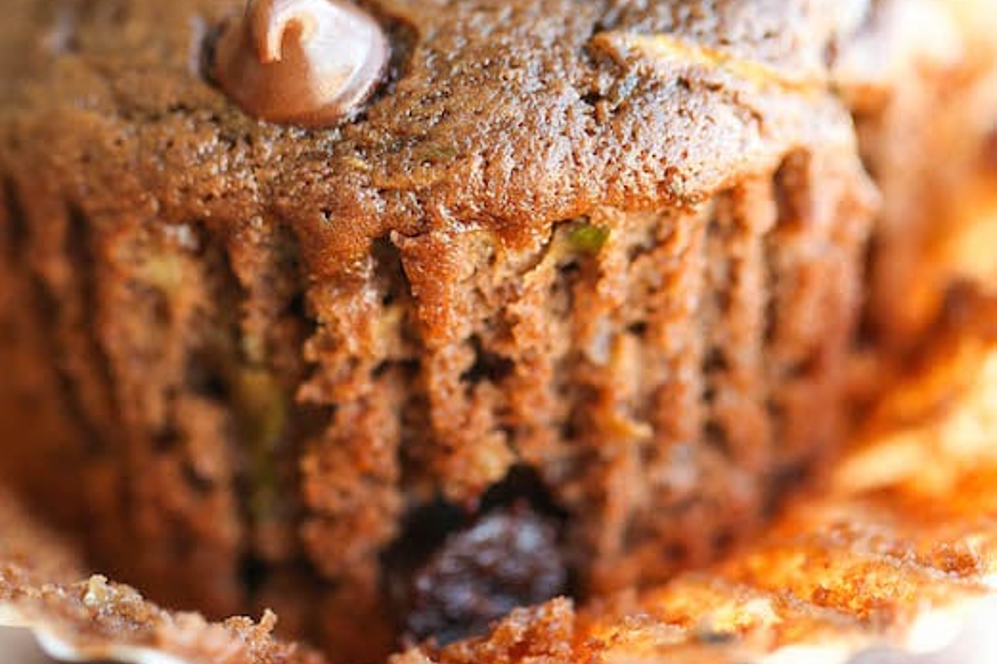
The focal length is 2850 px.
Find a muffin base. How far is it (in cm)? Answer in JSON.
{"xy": [420, 387], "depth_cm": 14.4}
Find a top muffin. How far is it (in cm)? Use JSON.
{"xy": [450, 186], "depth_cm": 13.6}
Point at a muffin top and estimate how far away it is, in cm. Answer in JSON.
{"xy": [437, 12], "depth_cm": 14.3}
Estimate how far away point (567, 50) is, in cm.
14.1
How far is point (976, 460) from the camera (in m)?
0.148
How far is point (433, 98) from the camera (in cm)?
13.9
